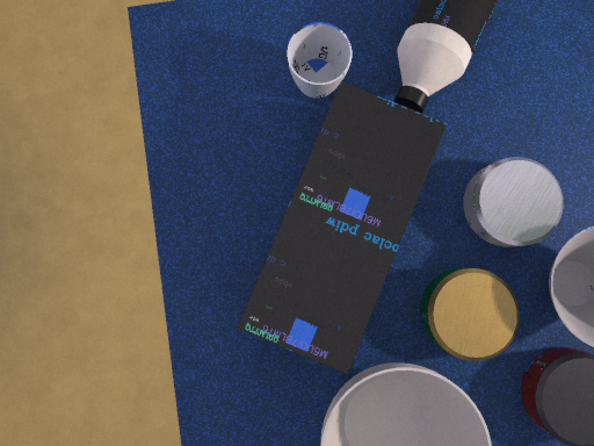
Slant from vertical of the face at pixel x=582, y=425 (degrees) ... 90
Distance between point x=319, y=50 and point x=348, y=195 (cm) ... 17
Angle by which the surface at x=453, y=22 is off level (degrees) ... 2
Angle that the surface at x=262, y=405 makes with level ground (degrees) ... 0
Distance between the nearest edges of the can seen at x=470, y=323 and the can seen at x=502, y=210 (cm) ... 3
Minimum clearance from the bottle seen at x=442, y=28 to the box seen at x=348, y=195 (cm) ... 2
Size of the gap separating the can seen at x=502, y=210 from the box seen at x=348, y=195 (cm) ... 6
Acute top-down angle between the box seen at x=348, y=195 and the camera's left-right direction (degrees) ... 67
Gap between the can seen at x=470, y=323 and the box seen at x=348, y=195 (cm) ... 5
